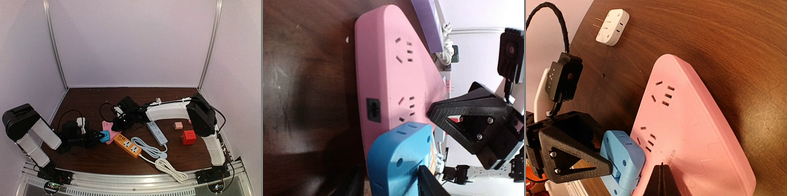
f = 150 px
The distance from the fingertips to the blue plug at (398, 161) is 26mm.
